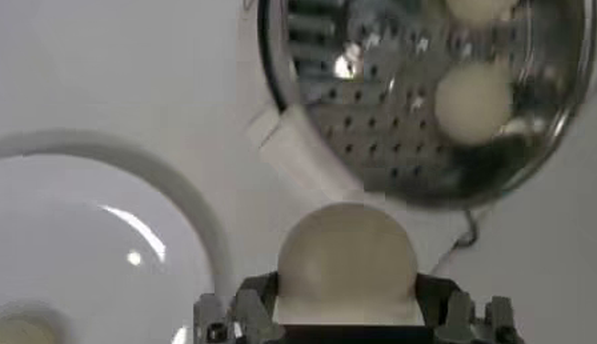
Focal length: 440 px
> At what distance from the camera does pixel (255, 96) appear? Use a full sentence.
In this image, the depth of pixel (255, 96) is roughly 0.508 meters.
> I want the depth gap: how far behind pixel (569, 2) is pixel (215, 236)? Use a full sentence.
Seen from the camera, pixel (215, 236) lies further off than pixel (569, 2) by about 0.133 meters.
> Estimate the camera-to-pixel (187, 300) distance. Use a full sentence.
Pixel (187, 300) has a depth from the camera of 0.503 meters.
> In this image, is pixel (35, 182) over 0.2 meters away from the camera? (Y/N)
Y
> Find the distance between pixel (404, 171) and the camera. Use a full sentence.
Along the camera's viewing axis, pixel (404, 171) is 0.411 meters out.
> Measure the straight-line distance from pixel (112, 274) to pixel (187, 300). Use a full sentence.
The estimated distance from pixel (187, 300) to pixel (112, 274) is 0.085 meters.
